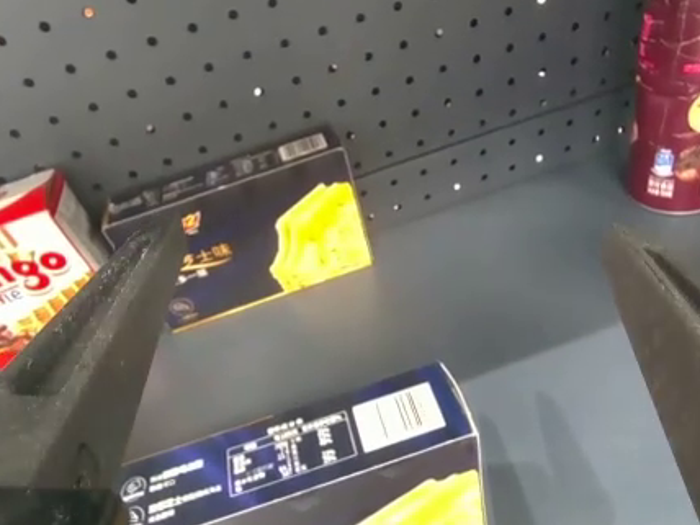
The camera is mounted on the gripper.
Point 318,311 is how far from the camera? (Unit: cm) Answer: About 37.3 cm
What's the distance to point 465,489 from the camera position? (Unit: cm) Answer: About 20.1 cm
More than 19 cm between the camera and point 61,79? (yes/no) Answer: Yes
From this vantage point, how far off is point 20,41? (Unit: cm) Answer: About 27.8 cm
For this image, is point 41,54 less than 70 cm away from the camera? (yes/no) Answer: Yes
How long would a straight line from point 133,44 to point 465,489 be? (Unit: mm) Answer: About 277 mm
